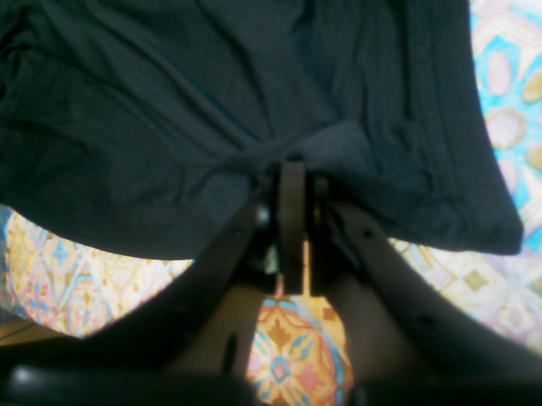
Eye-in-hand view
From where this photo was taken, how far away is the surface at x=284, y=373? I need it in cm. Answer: 18.9 centimeters
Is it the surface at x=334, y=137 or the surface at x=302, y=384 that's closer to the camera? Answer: The surface at x=334, y=137
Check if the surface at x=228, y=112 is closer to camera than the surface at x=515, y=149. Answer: No
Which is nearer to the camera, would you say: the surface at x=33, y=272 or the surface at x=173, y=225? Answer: The surface at x=173, y=225
